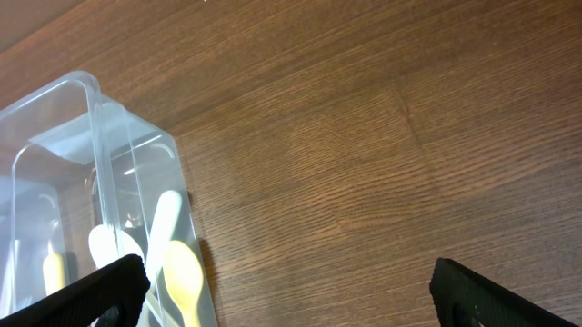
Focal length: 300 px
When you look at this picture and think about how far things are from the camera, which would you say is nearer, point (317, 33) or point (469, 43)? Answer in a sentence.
Measured from the camera, the closer of point (317, 33) and point (469, 43) is point (469, 43).
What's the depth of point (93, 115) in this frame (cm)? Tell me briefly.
The picture puts point (93, 115) at a depth of 19 centimetres.
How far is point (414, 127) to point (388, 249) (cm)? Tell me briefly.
The distance from point (414, 127) to point (388, 249) is 9 centimetres.
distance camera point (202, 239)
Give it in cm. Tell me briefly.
The picture puts point (202, 239) at a depth of 25 centimetres.
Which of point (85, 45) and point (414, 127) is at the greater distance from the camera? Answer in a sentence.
From the camera's viewpoint, the farther of point (85, 45) and point (414, 127) is point (85, 45).
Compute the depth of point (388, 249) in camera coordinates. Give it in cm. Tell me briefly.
The camera sees point (388, 249) at a depth of 21 centimetres.
